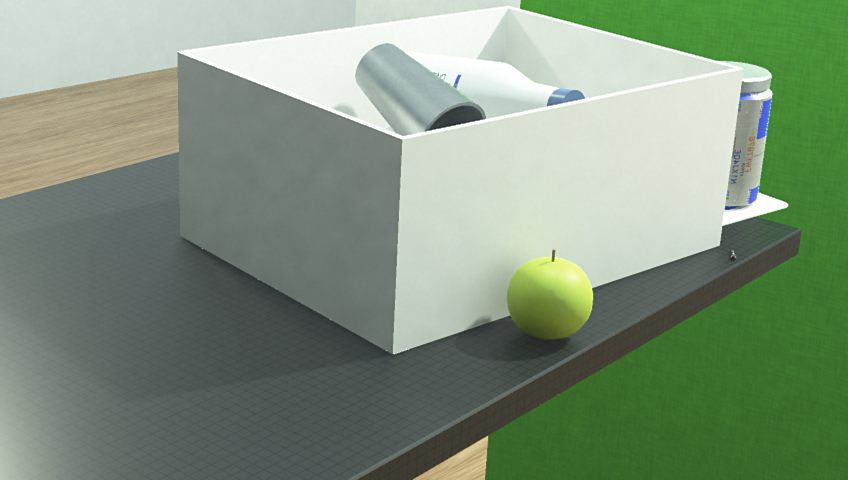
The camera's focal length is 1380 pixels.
Input: Order point <649, 286> and point <771, 187> by distance to the camera: which is closest?
Output: point <649, 286>
Input: distance from camera to point <693, 128>?
Output: 4.0 feet
Input: Taking depth into account, what's the distance between the cup at <411, 93> and point <649, 286>?
Output: 0.9 feet
